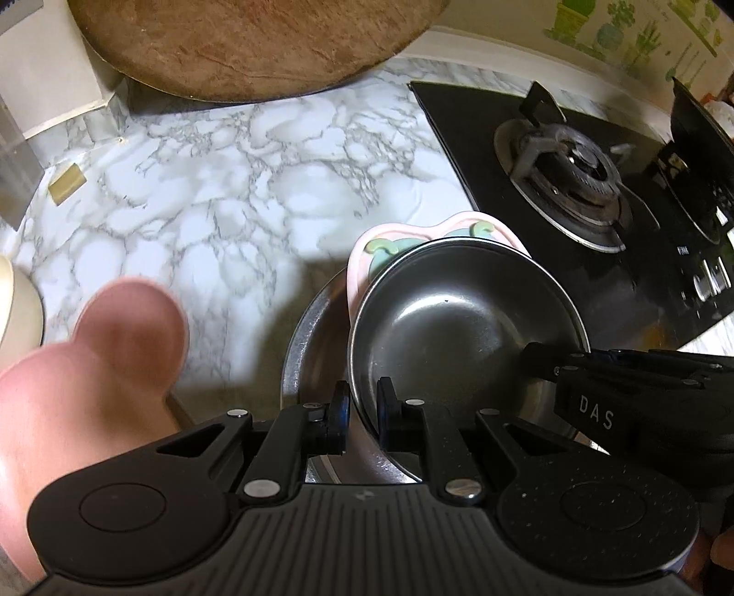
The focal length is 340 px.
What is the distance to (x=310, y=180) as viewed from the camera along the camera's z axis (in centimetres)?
28.2

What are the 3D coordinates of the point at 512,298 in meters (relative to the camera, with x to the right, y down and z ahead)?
(0.079, -0.003, 0.171)

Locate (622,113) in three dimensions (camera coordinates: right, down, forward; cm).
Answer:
(58.5, -43.5, 51.8)

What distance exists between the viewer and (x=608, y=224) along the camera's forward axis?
0.301m

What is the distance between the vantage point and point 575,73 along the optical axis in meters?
0.445

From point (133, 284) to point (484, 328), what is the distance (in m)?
0.192

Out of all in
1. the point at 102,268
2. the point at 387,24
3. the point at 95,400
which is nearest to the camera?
the point at 95,400

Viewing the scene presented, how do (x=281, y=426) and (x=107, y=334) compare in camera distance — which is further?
(x=107, y=334)

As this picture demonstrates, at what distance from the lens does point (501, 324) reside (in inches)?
7.00

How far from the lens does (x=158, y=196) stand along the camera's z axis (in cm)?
25.8

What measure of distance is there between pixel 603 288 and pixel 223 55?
17.11 inches

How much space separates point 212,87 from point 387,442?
36.3 centimetres

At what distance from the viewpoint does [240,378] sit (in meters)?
0.207

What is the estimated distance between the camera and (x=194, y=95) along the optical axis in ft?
0.921

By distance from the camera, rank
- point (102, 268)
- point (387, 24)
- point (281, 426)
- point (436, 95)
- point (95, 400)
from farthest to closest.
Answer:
point (436, 95) > point (387, 24) > point (102, 268) > point (95, 400) > point (281, 426)

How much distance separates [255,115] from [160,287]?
24.9 centimetres

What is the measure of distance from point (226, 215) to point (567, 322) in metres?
0.252

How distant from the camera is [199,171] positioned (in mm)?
274

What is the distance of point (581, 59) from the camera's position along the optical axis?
41.5 centimetres

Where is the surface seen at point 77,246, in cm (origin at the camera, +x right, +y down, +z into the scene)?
(-25.8, -5.3, 22.7)

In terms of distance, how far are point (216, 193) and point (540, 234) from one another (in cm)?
29.4

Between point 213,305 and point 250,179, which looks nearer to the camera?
point 213,305

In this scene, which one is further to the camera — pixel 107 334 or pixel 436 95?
pixel 436 95
